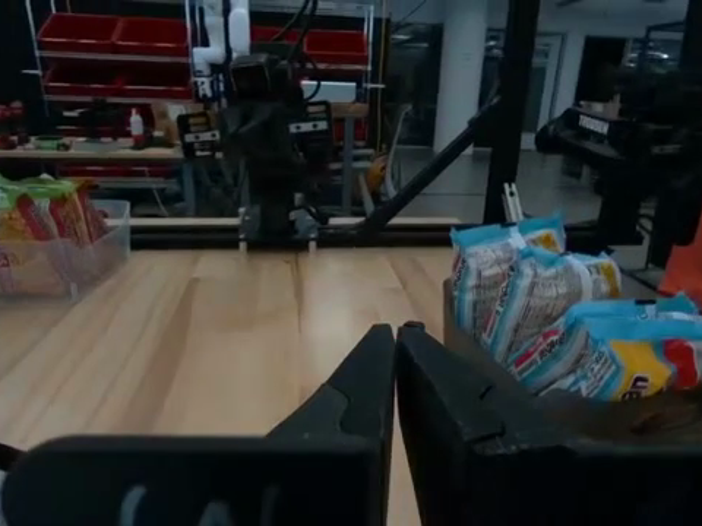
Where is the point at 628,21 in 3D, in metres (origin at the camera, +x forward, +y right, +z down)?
(4.180, 2.484, -2.167)

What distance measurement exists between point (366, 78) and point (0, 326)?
344.6 cm

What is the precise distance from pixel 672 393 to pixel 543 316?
0.094 meters

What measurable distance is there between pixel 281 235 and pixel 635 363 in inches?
22.14

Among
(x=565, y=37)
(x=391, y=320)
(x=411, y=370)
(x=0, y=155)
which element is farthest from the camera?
(x=565, y=37)

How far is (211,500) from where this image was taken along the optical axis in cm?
3.5

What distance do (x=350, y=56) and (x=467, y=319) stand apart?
3487mm

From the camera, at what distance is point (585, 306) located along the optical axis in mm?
297

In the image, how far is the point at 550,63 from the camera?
4.166m

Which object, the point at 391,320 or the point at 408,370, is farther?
the point at 391,320

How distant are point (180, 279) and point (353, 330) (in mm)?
264

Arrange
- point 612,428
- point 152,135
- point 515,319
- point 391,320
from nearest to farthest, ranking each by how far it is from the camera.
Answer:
point 612,428, point 515,319, point 391,320, point 152,135

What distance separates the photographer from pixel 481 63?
440.5 cm

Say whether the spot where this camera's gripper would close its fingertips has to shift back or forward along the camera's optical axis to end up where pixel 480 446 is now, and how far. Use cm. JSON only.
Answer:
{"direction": "back", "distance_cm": 5.1}

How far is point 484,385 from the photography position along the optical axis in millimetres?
73

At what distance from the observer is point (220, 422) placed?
1.169ft

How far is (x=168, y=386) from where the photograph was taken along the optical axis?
0.402 metres

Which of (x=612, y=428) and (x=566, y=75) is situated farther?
(x=566, y=75)

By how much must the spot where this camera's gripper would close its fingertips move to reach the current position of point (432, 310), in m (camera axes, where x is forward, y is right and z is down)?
(0.454, 0.085, 0.037)

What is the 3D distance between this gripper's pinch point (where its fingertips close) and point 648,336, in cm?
23.4

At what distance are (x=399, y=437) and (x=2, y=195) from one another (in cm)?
48.5

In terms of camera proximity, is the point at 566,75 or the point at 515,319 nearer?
the point at 515,319

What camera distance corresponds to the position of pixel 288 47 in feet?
1.991

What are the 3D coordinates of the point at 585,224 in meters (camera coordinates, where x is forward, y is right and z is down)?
(0.903, 0.453, -0.075)

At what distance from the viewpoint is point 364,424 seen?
0.202ft

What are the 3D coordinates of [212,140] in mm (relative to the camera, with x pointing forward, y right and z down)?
(578, -167, -148)

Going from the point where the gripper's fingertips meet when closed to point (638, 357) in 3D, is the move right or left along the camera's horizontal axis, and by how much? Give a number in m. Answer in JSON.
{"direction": "right", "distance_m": 0.153}
